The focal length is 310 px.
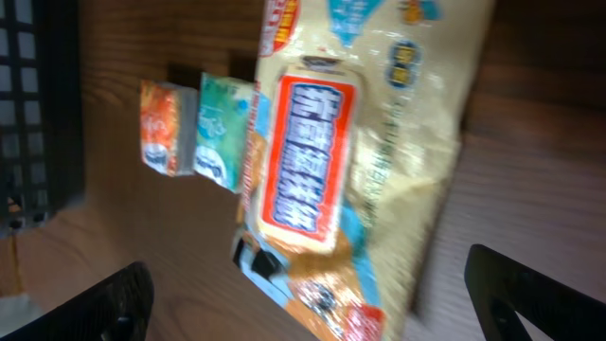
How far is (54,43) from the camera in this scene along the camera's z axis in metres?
0.349

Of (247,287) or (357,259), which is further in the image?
(247,287)

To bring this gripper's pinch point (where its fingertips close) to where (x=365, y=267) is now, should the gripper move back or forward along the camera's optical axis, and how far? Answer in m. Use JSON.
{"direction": "forward", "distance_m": 0.056}

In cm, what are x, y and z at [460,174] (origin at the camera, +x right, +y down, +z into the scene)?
(8.1, 0.3, 15.5)

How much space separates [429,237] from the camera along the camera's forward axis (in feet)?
0.551

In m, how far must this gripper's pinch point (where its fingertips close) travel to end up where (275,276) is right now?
0.089

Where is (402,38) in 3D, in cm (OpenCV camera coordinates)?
(4.2, -5.4, 12.6)

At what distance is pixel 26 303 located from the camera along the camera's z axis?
2.386ft

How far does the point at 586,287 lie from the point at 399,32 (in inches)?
5.38

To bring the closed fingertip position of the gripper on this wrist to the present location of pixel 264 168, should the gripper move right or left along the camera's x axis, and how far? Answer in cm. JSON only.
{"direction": "left", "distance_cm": 2.0}

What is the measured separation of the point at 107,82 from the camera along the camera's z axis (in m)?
0.347

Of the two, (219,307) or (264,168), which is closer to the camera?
(264,168)

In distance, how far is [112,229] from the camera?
39.4 cm

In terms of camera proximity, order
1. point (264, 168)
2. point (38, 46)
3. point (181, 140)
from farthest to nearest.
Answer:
point (38, 46) > point (181, 140) > point (264, 168)

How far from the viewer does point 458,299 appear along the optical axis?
164 millimetres

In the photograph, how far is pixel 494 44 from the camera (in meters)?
0.139

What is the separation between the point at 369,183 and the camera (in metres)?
0.154

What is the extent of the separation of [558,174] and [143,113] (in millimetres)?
278

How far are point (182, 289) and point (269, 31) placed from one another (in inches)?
10.71

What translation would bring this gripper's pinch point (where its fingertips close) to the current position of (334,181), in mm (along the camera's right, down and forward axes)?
(18, -29, 62)

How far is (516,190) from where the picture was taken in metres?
0.142

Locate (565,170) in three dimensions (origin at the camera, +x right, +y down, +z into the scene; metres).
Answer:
(0.114, 0.000, 0.131)

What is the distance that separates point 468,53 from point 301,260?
127 millimetres

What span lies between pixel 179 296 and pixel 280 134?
9.81 inches

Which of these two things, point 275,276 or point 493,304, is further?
point 275,276

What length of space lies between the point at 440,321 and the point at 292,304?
84 millimetres

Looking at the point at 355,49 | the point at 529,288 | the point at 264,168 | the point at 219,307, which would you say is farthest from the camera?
the point at 219,307
